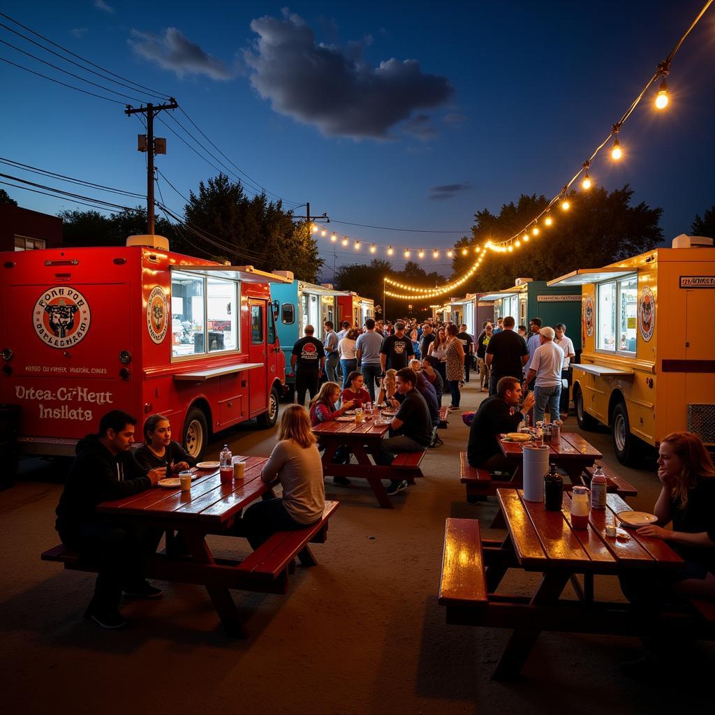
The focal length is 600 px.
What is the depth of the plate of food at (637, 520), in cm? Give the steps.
Edge pixels: (616, 515), (657, 520)
Physical size ≈ 24.4 cm
Size in pixels = sqrt((657 - 616)^2 + (520 - 515)^2) = 41 px
Depth = focal length * physical size / size in pixels = 600 * 24.4 / 41 = 357.1 cm
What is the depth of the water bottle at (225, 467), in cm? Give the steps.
Edge pixels: (226, 444), (226, 484)
Physical size ≈ 30.2 cm
Size in pixels = 484 - 444 = 40 px
Depth = focal length * physical size / size in pixels = 600 * 30.2 / 40 = 453.0 cm
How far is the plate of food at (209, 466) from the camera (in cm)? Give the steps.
Edge pixels: (195, 465), (219, 465)
Physical size ≈ 19.9 cm
Size in pixels = 219 - 195 = 24 px
Depth = focal length * physical size / size in pixels = 600 * 19.9 / 24 = 497.5 cm
